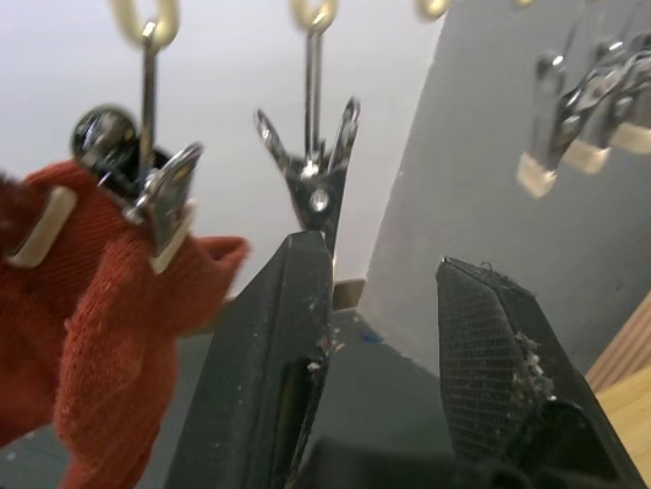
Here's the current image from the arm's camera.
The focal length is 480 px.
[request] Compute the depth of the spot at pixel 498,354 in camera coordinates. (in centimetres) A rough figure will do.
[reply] ~7 centimetres
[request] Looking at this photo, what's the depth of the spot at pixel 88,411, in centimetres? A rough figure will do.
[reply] ~14 centimetres
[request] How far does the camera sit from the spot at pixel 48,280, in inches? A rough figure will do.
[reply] ~6 inches
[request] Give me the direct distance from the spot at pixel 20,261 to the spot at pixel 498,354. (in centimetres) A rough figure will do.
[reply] ~13 centimetres
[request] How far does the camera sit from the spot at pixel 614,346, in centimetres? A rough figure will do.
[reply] ~43 centimetres
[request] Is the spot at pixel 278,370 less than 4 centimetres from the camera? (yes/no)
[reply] No
